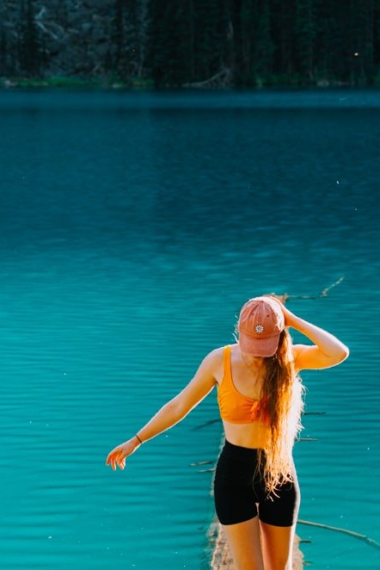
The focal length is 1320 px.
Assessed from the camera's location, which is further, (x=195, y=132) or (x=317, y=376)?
(x=195, y=132)

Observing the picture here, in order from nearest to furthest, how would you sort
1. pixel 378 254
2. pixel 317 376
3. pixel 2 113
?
1. pixel 317 376
2. pixel 378 254
3. pixel 2 113

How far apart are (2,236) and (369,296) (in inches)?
419

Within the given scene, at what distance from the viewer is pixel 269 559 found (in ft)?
19.2

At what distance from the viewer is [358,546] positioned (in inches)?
382

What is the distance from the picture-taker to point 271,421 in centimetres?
547

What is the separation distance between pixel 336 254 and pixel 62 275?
5.34 meters

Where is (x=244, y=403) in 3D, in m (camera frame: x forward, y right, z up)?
(5.52, 0.23, -0.50)

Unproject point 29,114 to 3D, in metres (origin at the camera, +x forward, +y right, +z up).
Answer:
(78.14, -9.27, 9.82)

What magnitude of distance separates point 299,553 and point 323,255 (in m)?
17.0

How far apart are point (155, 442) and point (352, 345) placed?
16.7 ft

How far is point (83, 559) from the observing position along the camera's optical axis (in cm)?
964

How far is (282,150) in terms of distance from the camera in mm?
49986

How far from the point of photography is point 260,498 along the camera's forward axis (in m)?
5.70

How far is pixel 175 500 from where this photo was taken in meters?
11.0

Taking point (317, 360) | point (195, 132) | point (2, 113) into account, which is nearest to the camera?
point (317, 360)

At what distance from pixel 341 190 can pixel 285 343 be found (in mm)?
31392

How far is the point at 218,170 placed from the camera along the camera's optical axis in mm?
42394

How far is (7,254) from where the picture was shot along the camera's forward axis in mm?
26467

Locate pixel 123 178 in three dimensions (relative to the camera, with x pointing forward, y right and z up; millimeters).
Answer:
(40286, -1995, 3170)

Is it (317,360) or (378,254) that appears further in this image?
(378,254)

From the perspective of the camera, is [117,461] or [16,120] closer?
[117,461]

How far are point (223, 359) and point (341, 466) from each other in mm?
6461
